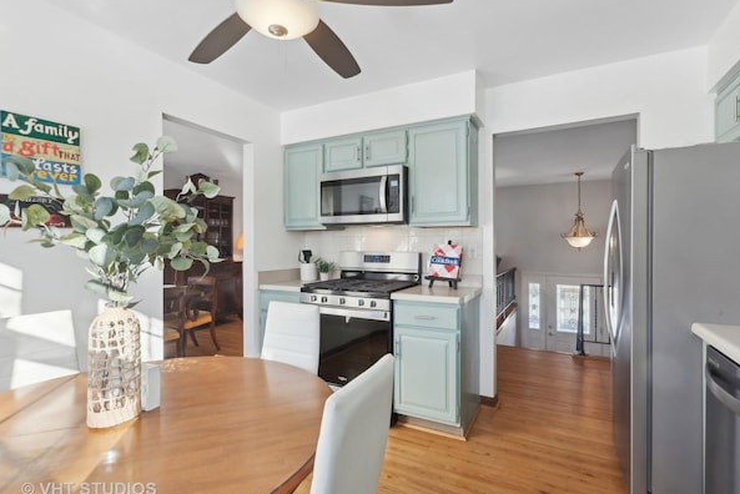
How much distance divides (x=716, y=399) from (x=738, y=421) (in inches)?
5.3

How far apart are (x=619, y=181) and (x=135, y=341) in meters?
2.26

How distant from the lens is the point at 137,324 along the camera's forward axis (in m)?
1.06

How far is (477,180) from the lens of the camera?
9.10ft

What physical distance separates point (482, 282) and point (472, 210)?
0.58 metres

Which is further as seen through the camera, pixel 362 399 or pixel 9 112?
pixel 9 112

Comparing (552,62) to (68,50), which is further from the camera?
(552,62)

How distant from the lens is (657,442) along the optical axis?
4.91ft

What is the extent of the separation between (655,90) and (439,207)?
5.10 feet

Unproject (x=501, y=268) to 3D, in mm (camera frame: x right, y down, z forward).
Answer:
(2622, 439, 7120)

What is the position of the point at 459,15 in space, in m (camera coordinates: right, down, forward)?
(0.48, -1.24, 1.93)

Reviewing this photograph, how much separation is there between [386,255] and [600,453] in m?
1.97

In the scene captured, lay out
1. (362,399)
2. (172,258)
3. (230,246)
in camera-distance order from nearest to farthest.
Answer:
(362,399), (172,258), (230,246)

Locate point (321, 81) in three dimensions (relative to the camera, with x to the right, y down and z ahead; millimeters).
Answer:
(-361, -1236, 2714)

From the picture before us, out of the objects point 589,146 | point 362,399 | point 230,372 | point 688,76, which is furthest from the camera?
point 589,146

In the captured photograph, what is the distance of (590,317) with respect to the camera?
6.11m

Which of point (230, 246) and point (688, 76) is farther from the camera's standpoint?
point (230, 246)

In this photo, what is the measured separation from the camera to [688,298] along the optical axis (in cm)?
146

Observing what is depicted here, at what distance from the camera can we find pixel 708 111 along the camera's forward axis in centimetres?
216

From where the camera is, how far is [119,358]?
1.01m

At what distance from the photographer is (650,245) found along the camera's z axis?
60.0 inches

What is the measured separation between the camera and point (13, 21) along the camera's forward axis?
1.76 metres

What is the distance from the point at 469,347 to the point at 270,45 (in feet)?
7.74
